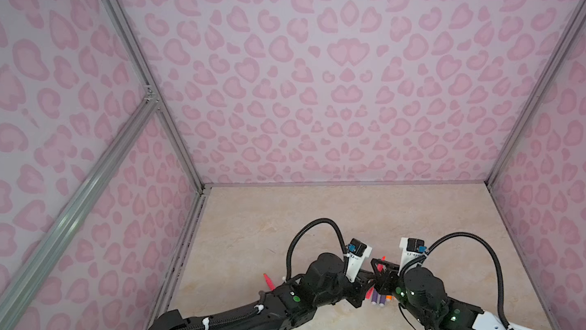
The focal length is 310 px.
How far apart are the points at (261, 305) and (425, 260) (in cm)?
36.3
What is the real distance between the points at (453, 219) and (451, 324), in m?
0.61
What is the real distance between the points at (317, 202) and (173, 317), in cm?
77.1
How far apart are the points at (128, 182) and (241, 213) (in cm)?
38.6
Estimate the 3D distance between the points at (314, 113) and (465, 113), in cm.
51.4
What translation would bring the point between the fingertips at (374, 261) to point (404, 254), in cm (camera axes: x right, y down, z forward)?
5.6, -2.9, -8.9
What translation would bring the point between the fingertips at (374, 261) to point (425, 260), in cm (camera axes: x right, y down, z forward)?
9.7, -2.0, -10.9
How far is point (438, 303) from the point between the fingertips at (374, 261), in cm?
23.1
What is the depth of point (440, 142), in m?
1.12
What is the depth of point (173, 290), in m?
0.97
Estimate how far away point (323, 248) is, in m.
1.04
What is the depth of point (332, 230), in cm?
65.1
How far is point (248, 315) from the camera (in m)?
0.52
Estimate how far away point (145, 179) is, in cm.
94.1
